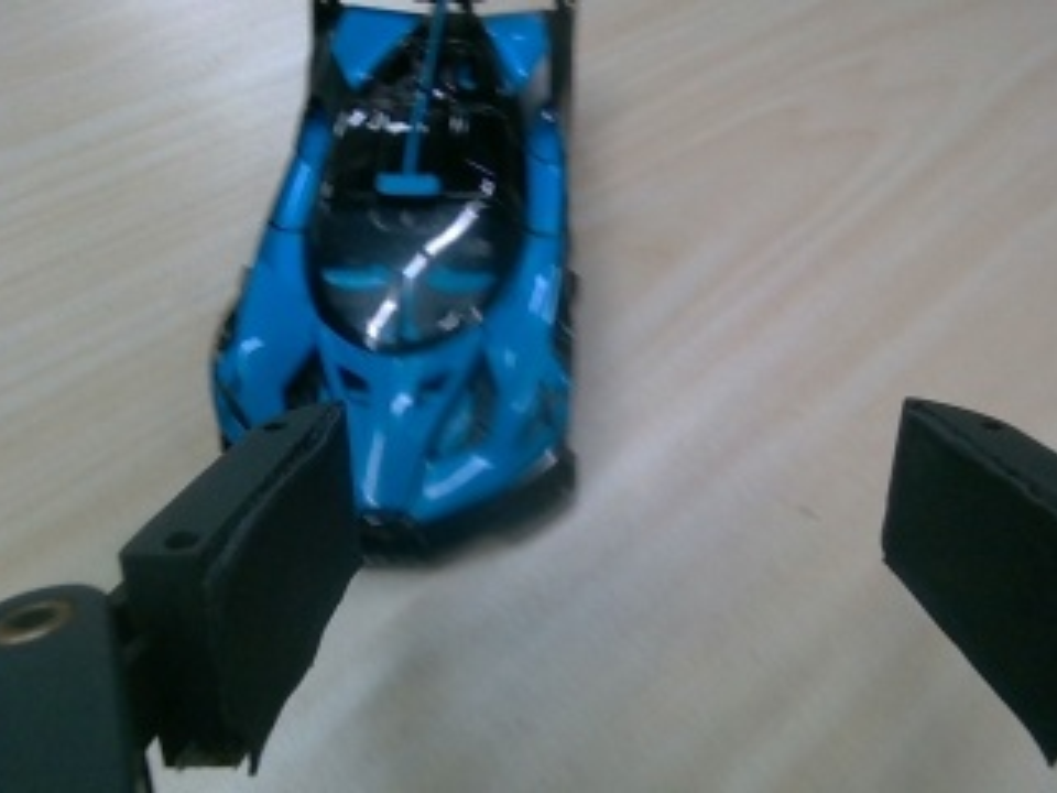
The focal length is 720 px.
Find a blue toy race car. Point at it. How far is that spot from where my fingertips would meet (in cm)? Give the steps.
Where the fingertips would meet: at (609, 444), depth ≈ 11.4 cm
Blue toy race car: at (401, 318), depth ≈ 14.1 cm
Forward = object depth − fingertip depth = 14.1 − 11.4 = 2.7 cm
Right of the fingertips ≈ -3.8 cm
Down from the fingertips ≈ -2.3 cm
Distance = √(forward² + right² + down²) = √(2.7² + (-3.8)² + (-2.3)²) = 5.2 cm
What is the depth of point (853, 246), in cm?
18.3
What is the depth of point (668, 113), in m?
0.208
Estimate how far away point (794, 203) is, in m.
0.191
